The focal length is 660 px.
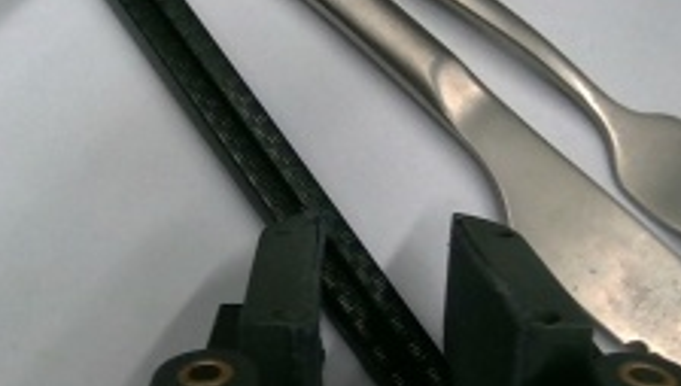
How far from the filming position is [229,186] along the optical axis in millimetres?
122

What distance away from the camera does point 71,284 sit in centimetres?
11.1

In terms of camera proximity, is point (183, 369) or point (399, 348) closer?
point (183, 369)

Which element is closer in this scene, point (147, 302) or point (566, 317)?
point (566, 317)

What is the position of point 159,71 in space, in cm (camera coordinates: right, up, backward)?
(-3.6, 2.4, -13.0)

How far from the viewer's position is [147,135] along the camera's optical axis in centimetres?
12.5

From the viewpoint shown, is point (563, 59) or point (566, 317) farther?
point (563, 59)

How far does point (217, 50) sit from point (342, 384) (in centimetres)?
6.9

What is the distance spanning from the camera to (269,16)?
5.46 inches

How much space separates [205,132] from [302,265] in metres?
0.053

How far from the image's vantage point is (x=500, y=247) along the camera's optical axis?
0.087 meters

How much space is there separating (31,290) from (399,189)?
67 millimetres

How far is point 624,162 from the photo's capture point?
0.128 m

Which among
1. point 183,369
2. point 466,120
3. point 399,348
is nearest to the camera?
point 183,369

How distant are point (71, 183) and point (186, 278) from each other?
0.028 meters

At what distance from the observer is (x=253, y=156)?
12.2 centimetres

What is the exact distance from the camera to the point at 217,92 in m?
0.127

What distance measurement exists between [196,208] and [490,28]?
6.9cm

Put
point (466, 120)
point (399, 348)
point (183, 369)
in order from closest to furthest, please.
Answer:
point (183, 369), point (399, 348), point (466, 120)

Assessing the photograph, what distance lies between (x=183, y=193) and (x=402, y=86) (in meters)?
0.047

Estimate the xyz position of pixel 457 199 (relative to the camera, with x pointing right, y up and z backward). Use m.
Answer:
(0.022, -0.001, -0.124)

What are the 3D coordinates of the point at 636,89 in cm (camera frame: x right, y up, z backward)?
(6.2, 2.1, -13.9)

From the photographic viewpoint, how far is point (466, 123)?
0.417 ft
